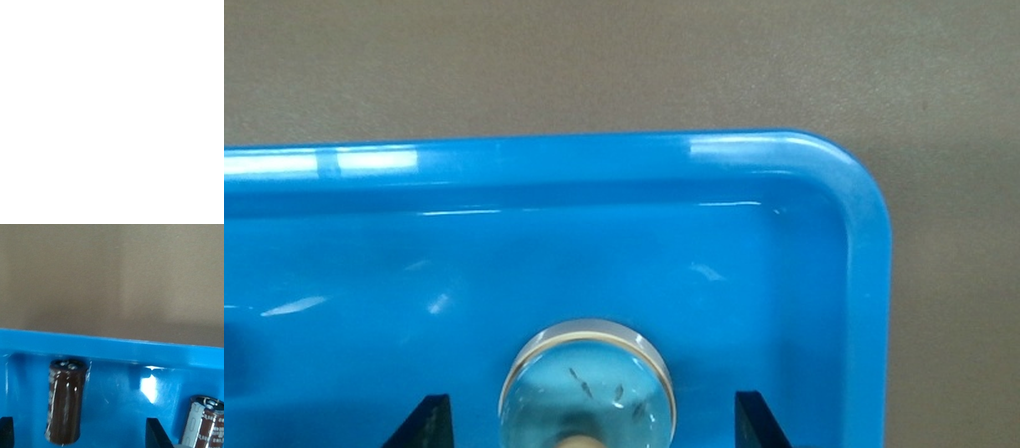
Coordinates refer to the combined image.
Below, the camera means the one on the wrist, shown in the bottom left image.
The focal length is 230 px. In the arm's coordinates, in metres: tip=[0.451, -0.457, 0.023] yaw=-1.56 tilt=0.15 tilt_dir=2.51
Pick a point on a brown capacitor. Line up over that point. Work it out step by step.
Brown capacitor: pixel (64, 400)
Spot straight below the gripper: (81, 424)
Gap right in the picture ≈ -0.009 m
Gap up in the picture ≈ 0.024 m
Picture right, in the arm's axes = (cos(yaw), sin(yaw)) = (cos(-1.56), sin(-1.56)) = (0.011, -1.000)
Picture up, in the arm's axes = (-sin(yaw), cos(yaw)) = (1.000, 0.011)
Move = gap right · picture right + gap up · picture up = -0.009 · (0.011, -1.000) + 0.024 · (1.000, 0.011) = (0.024, 0.009) m
New position = tip + move = (0.451, -0.457) + (0.024, 0.009) = (0.475, -0.448) m
Length of the move = √(0.024² + 0.009²) = 0.026 m
Lined up before moving (within 0.02 m)? 0.026 ≥ 0.02, so no
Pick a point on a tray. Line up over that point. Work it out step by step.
Tray: pixel (137, 348)
Spot straight below the gripper: (81, 424)
Gap right in the picture ≈ 0.041 m
Gap up in the picture ≈ 0.062 m
Picture right, in the arm's axes = (cos(yaw), sin(yaw)) = (cos(-1.56), sin(-1.56)) = (0.011, -1.000)
Picture up, in the arm's axes = (-sin(yaw), cos(yaw)) = (1.000, 0.011)
Move = gap right · picture right + gap up · picture up = 0.041 · (0.011, -1.000) + 0.062 · (1.000, 0.011) = (0.062, -0.040) m
New position = tip + move = (0.451, -0.457) + (0.062, -0.040) = (0.513, -0.497) m
Length of the move = √(0.062² + (-0.040)²) = 0.074 m
Lined up before moving (within 0.02 m)? 0.074 ≥ 0.02, so no
